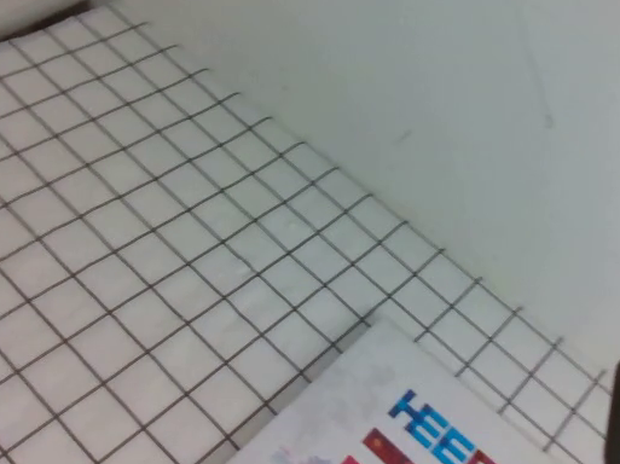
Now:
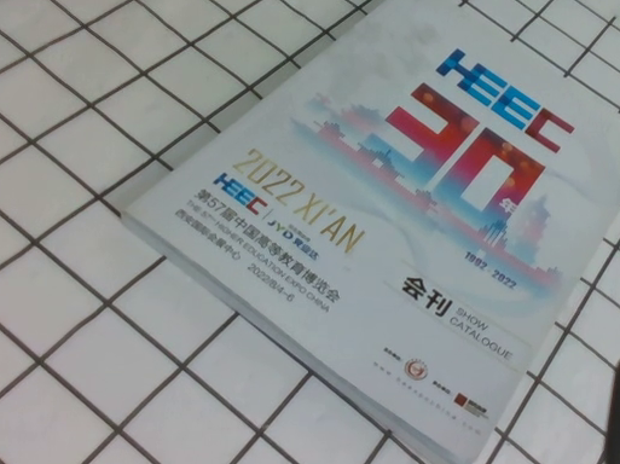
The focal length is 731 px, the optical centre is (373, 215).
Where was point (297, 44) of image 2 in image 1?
[275, 387]
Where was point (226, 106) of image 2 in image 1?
[205, 458]
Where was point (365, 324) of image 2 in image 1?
out of view
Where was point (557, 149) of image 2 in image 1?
out of view
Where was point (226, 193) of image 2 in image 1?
out of view
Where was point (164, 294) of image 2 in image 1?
out of view
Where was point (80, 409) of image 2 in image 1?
out of view
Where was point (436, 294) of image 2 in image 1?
out of view
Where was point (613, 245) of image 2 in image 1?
out of view
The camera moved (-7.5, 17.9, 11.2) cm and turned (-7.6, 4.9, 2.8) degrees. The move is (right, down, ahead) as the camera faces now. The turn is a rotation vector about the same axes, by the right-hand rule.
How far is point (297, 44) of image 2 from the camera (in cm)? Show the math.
In image 1: (275, 387)
Lens distortion: small
With the camera's turn undone = (275, 387) rotated by (7.6, -4.9, -2.8) degrees = (220, 295)
Parallax in y = 295 − 44 = 251 px
Pixels from centre = 295 − 215 = 80 px
Depth = (focal length × move down − pixels from centre × move ahead) / parallax = (731 × 17.9 − 80 × 11.2) / 251 = (13084.9 − 896) / 251 = 12188.9 / 251 = 48.6 cm
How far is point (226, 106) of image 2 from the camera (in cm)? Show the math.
In image 1: (205, 458)
Lens distortion: small
With the camera's turn undone = (205, 458) rotated by (7.6, -4.9, -2.8) degrees = (155, 368)
Parallax in y = 368 − 106 = 262 px
Pixels from centre = 368 − 215 = 153 px
Depth = (focal length × move down − pixels from centre × move ahead) / parallax = (731 × 17.9 − 153 × 11.2) / 262 = (13084.9 − 1713.6) / 262 = 11371.3 / 262 = 43.4 cm
